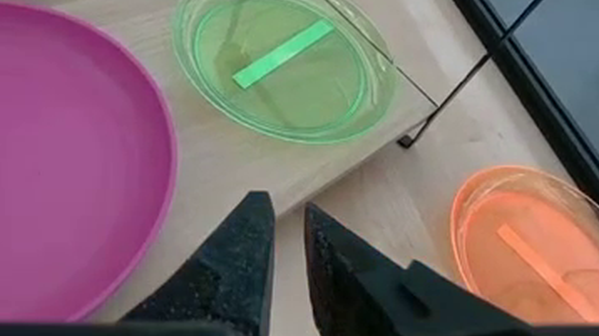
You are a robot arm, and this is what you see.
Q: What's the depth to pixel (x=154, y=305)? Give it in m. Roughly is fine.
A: 0.06 metres
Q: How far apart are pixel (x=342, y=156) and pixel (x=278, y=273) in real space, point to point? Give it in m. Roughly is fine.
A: 0.08 metres
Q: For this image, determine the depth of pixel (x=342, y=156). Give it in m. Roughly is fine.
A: 0.34 metres
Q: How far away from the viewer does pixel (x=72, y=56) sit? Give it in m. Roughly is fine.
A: 0.27 metres
